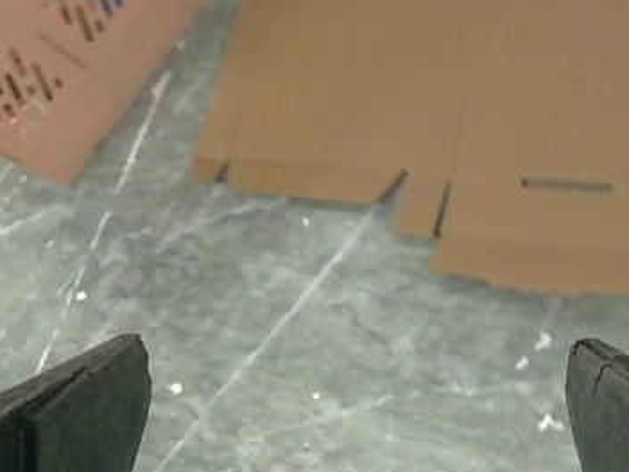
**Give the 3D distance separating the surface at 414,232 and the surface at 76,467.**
304 millimeters.

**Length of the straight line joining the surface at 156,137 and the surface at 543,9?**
281 millimeters.

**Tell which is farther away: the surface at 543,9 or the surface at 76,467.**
The surface at 543,9.

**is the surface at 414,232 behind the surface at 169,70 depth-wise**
No.

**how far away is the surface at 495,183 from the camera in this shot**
393 millimeters.

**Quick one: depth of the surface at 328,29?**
487 millimeters.

